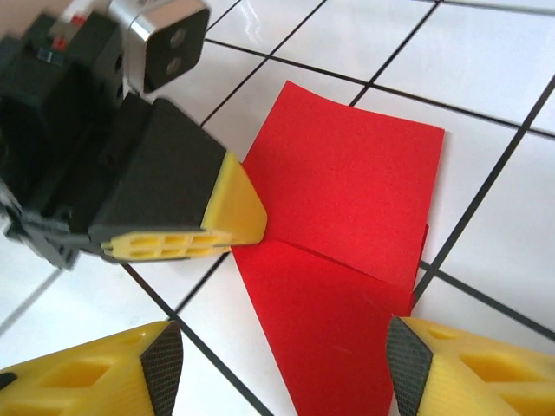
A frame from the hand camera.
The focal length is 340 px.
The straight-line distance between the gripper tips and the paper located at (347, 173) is 133 mm.
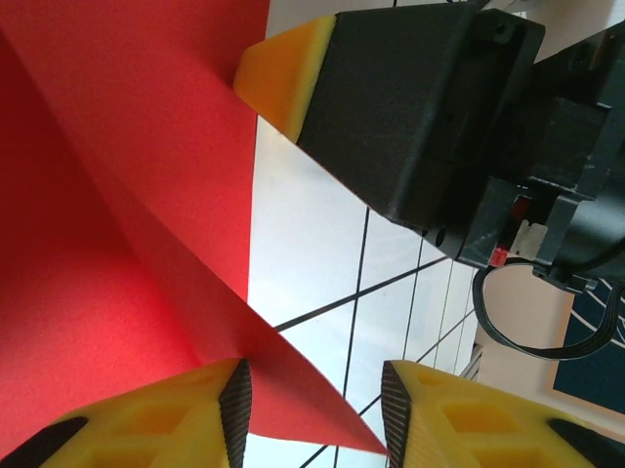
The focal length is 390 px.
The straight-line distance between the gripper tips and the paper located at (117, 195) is 75 mm.
